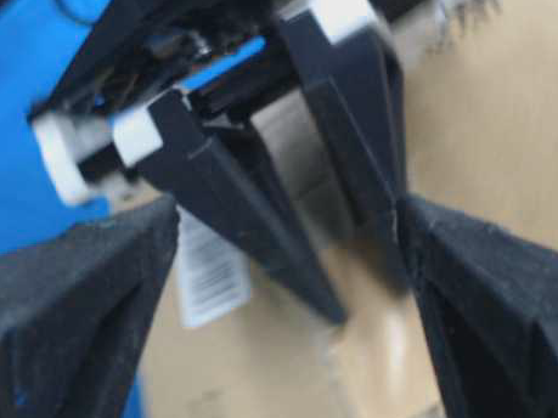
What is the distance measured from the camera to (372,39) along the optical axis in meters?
0.203

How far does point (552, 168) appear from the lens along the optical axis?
22.2 cm

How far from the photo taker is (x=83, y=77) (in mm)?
229

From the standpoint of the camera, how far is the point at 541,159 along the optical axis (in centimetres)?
22.5

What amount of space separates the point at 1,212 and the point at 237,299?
0.925ft

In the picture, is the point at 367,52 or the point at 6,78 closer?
the point at 367,52

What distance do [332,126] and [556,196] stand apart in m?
0.067

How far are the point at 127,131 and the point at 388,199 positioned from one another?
0.263 feet

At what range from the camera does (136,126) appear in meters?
0.229

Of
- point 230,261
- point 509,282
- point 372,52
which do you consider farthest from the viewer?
point 230,261

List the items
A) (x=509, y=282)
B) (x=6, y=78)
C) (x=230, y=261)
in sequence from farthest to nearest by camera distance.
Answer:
(x=6, y=78)
(x=230, y=261)
(x=509, y=282)

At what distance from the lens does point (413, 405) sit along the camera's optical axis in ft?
0.729

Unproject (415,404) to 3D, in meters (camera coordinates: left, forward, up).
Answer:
(-0.039, 0.222, -0.056)

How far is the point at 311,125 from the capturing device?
0.277m

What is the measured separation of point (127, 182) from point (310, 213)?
0.207ft

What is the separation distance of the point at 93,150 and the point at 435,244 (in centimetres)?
15.7

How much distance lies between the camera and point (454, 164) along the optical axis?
0.788 ft

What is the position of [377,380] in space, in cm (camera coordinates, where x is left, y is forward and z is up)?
(-2.9, 23.1, -5.1)

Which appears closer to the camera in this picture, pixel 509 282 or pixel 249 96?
pixel 509 282

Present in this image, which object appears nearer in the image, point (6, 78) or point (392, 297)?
point (392, 297)

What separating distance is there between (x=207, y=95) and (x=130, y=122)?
2.6cm

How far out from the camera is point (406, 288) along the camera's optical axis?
23.6 cm

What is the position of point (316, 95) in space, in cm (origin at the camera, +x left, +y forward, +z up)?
(-1.0, 20.7, 3.1)
